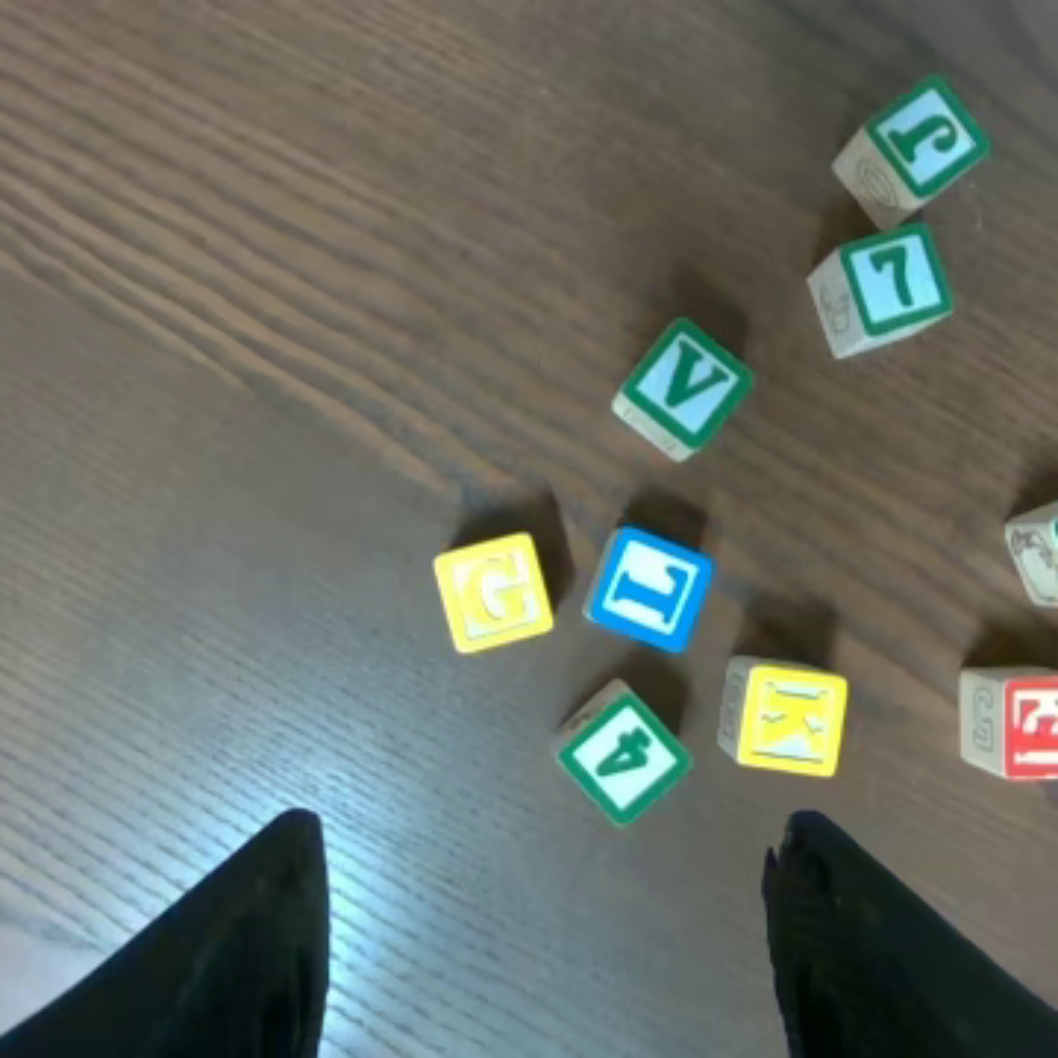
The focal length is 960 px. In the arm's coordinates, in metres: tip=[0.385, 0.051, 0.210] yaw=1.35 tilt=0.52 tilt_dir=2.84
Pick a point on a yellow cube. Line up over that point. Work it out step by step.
Yellow cube: at (492, 589)
Going straight down, the gripper lands at: (504, 672)
Offset right in the picture: about -0.005 m
Offset up in the picture: about 0.028 m
Picture right, in the arm's axes = (cos(yaw), sin(yaw)) = (cos(1.35), sin(1.35)) = (0.219, 0.976)
Picture up, in the arm's axes = (-sin(yaw), cos(yaw)) = (-0.976, 0.219)
Move = offset right * picture right + offset up * picture up = -0.005 * (0.219, 0.976) + 0.028 * (-0.976, 0.219) = (-0.028, 0.001) m
Goal = tip + move = (0.385, 0.051) + (-0.028, 0.001) = (0.357, 0.052) m
Length of the move = sqrt((-0.028)^2 + 0.001^2) = 0.028 m
Lined up to begin with (within 0.02 m)? 0.028 >= 0.02, so no
